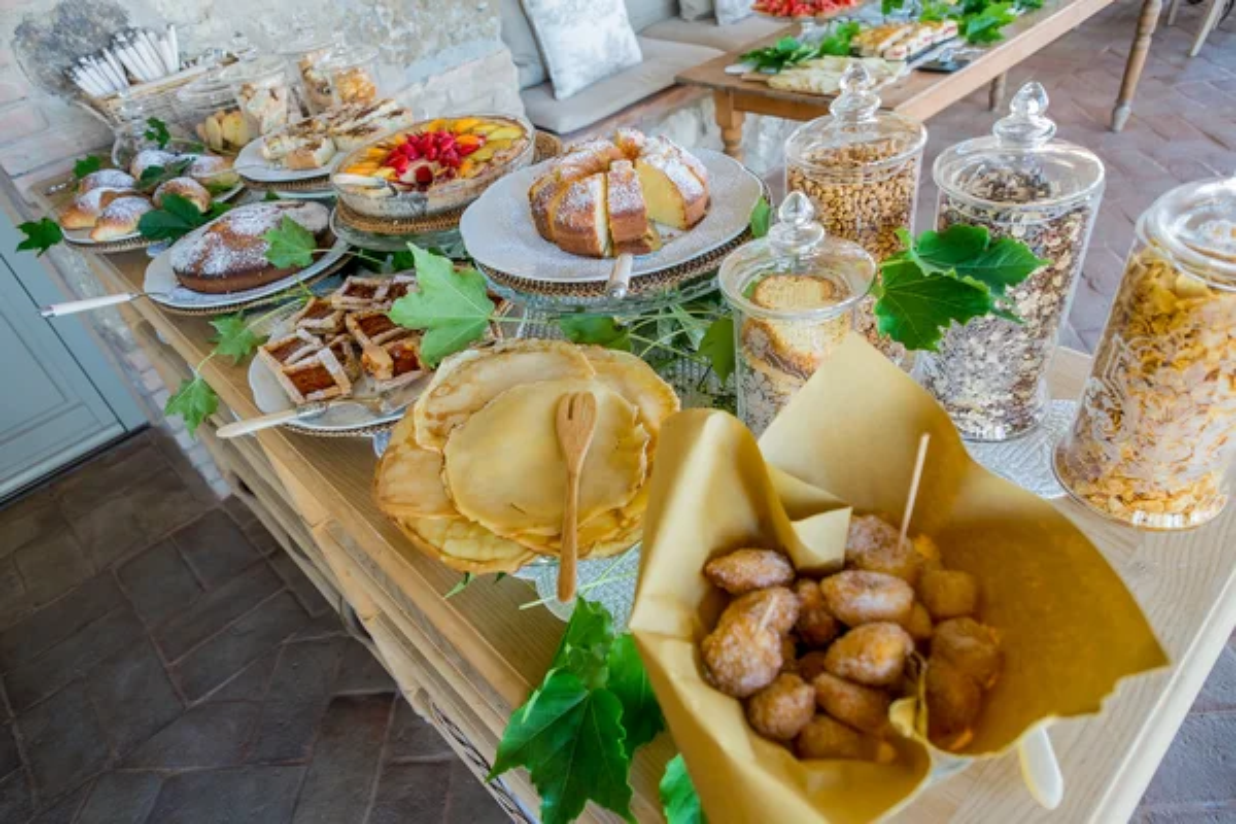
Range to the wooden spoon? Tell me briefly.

785 mm from the camera.

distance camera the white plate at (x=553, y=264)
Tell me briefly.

1044 mm from the camera.

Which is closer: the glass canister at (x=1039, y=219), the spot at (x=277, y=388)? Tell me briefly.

Looks like the glass canister at (x=1039, y=219).

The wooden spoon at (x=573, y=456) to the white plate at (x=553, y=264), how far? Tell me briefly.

That's roughly 321 mm.

